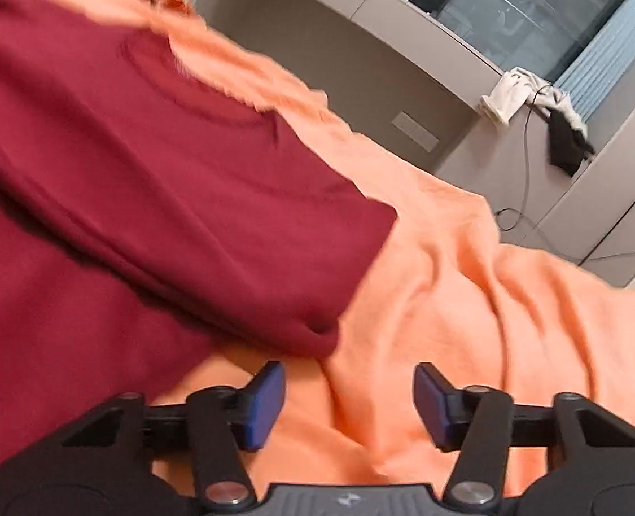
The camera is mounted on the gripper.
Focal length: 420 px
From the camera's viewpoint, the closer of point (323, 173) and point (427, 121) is point (323, 173).
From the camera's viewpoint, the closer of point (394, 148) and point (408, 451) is point (408, 451).
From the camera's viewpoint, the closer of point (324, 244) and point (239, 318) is point (239, 318).
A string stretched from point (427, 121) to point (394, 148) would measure 227 mm.
